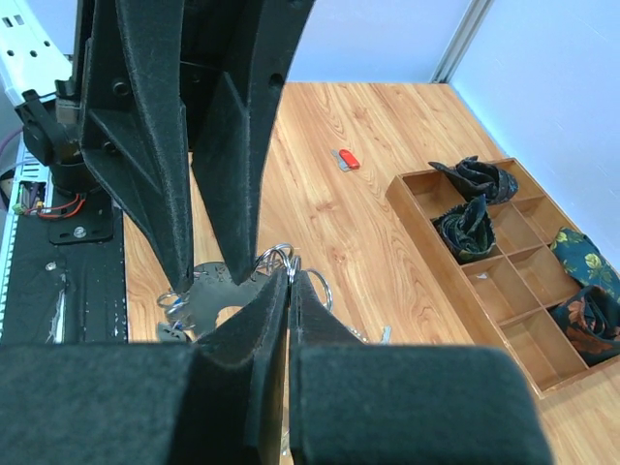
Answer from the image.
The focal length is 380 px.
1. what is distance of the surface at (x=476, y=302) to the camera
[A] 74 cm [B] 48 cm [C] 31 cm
[B] 48 cm
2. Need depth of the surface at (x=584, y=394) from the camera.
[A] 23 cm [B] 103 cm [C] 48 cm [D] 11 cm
[C] 48 cm
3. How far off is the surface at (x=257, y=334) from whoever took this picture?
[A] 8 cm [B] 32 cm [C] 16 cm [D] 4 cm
[A] 8 cm
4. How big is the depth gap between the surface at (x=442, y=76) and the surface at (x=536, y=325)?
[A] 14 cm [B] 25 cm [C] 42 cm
[C] 42 cm
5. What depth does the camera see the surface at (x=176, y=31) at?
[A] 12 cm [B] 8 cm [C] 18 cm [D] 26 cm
[A] 12 cm
